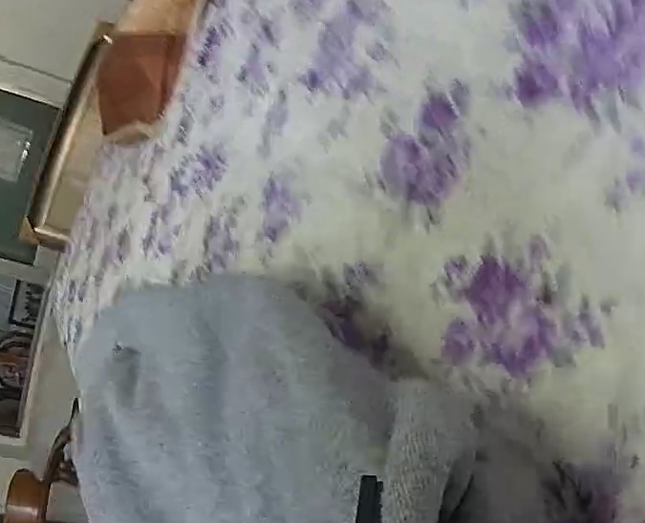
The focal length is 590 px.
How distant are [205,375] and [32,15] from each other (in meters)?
1.725

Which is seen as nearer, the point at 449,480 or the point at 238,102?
the point at 449,480

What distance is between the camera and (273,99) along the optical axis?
374 mm

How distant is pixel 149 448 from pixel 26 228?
161.3 cm

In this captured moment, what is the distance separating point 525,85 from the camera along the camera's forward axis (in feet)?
0.621

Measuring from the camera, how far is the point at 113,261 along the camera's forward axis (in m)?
0.682

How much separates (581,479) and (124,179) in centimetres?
75.1

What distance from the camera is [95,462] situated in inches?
9.64

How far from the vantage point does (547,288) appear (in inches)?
6.16

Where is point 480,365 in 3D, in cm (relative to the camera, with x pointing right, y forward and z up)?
(4.7, 16.9, -3.0)

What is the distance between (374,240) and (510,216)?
6.7 centimetres

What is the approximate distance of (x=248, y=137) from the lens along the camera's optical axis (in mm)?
395

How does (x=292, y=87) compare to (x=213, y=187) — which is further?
(x=213, y=187)

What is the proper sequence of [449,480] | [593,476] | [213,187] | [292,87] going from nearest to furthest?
[449,480] < [593,476] < [292,87] < [213,187]

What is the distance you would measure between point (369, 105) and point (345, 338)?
104mm

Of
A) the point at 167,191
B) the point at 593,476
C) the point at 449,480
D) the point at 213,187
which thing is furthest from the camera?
the point at 167,191

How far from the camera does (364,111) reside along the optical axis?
260 millimetres

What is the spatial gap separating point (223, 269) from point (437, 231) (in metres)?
0.191

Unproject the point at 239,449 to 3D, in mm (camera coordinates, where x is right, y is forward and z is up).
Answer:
(-28, 187, -61)

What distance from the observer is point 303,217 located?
0.281m

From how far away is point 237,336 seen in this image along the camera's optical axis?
0.209 m

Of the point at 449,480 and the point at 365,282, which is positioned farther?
the point at 365,282

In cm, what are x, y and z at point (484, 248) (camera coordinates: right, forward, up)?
(5.1, 18.1, 0.5)
